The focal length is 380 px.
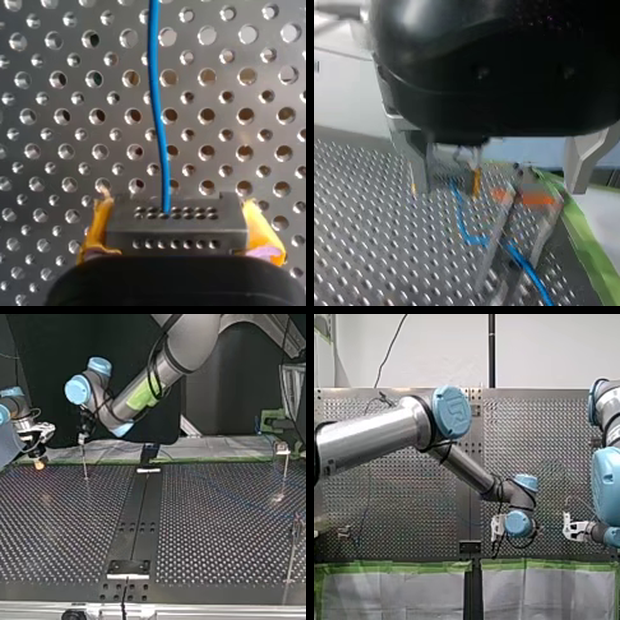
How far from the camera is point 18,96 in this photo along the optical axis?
0.715 feet

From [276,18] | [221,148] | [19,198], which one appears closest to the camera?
[276,18]

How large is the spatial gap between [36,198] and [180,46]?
12.2 cm

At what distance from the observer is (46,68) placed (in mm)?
211

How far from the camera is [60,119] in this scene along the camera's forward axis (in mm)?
220

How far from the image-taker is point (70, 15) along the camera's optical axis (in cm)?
20.2

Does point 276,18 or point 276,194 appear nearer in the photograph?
point 276,18

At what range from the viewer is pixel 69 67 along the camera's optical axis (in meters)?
0.21

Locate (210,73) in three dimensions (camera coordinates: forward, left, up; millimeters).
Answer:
(198, -30, 41)

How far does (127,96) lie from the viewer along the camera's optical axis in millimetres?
207

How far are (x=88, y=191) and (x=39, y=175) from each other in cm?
3.1

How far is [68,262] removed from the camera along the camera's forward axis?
24.0 centimetres

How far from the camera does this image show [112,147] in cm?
21.6

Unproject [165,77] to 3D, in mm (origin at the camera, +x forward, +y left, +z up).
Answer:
(203, -6, 40)

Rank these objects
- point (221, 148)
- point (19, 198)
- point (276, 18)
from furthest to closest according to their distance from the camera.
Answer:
point (19, 198) > point (221, 148) > point (276, 18)

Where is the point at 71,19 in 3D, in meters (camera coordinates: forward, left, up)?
(0.203, 0.042, 0.069)

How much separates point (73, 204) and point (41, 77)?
7.5 centimetres

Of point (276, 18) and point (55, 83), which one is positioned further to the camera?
point (55, 83)

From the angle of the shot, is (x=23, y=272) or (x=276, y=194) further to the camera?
(x=23, y=272)

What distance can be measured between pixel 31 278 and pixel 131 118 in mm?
124

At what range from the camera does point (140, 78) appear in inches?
8.01

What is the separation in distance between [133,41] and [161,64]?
0.061 ft
